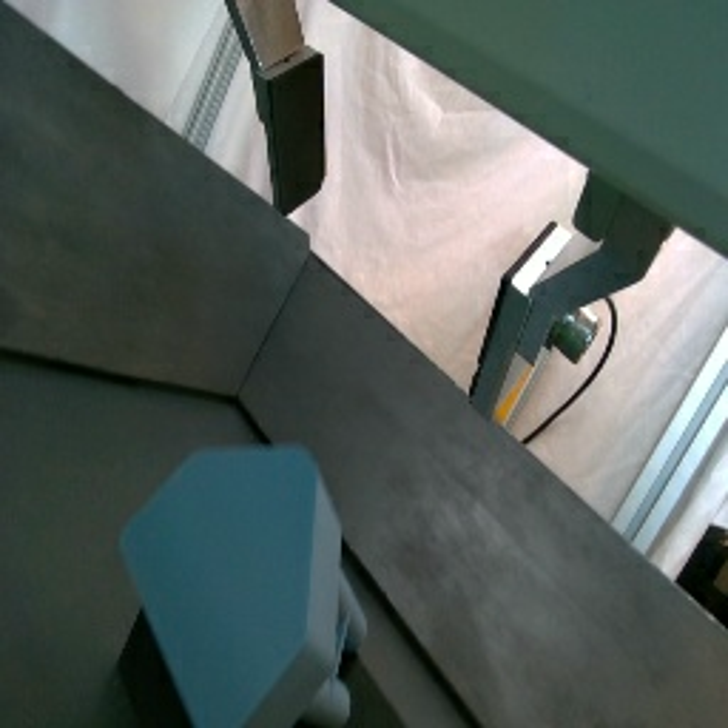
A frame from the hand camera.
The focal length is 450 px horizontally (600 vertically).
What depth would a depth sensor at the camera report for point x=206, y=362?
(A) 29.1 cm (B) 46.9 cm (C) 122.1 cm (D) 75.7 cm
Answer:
B
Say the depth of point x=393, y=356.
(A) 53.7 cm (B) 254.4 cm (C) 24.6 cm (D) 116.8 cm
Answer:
A
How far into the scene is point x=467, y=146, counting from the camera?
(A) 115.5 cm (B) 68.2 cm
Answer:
B
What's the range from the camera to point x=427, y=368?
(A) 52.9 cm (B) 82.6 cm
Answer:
A
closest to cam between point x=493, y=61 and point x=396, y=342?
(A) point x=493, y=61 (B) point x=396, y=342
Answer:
A
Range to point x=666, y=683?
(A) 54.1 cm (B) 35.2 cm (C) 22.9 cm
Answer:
B
